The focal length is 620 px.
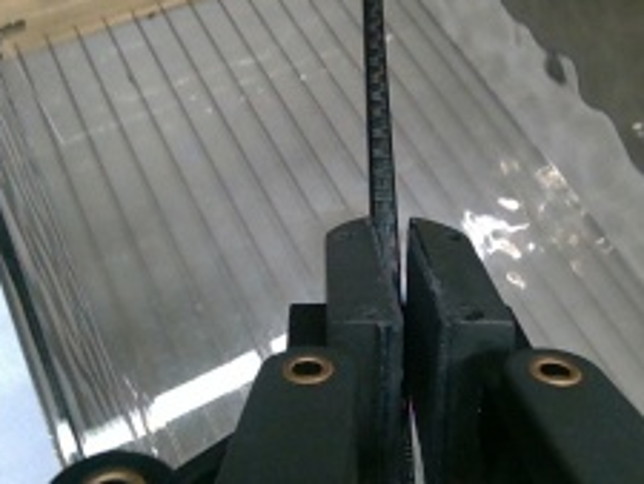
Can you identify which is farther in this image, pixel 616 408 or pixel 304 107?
pixel 304 107

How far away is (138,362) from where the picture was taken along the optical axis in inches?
6.66

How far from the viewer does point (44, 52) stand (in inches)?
8.39

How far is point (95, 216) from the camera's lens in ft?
0.615

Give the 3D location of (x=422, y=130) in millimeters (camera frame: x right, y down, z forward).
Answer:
(34, -37, 206)

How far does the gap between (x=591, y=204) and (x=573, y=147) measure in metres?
0.019

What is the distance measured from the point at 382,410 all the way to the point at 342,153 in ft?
0.431

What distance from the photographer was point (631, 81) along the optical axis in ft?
0.528

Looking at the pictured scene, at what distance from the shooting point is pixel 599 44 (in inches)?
6.53

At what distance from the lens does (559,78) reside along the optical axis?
0.603 feet

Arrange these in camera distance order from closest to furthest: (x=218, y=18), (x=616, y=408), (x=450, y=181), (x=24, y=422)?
1. (x=616, y=408)
2. (x=24, y=422)
3. (x=450, y=181)
4. (x=218, y=18)

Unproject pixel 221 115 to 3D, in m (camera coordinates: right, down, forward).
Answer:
(-0.033, -0.042, 0.205)

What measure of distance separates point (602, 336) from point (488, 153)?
0.222 ft

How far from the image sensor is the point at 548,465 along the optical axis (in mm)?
60

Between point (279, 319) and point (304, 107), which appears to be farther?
point (304, 107)

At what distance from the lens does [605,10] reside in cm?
16.0

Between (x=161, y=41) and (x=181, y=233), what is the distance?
0.249 ft
